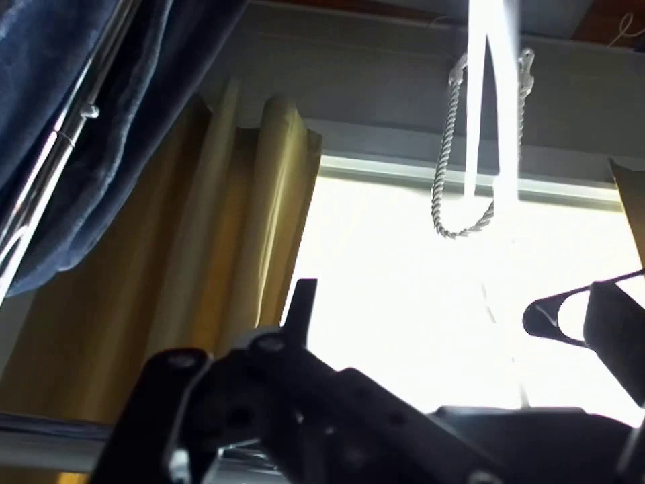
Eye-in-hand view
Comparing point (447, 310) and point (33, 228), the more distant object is point (447, 310).
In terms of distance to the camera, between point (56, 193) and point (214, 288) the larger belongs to point (214, 288).
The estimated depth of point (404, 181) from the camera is 142 cm.
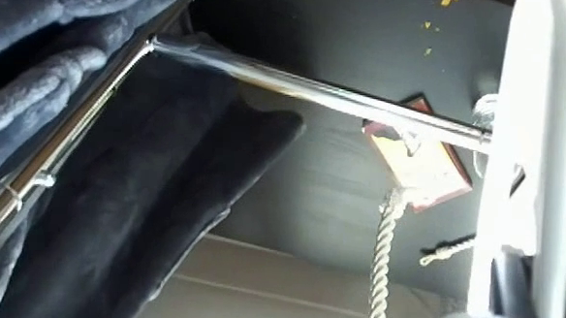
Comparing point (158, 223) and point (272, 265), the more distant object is point (272, 265).
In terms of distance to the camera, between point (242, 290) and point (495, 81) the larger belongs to point (242, 290).
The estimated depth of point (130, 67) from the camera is 57 cm.
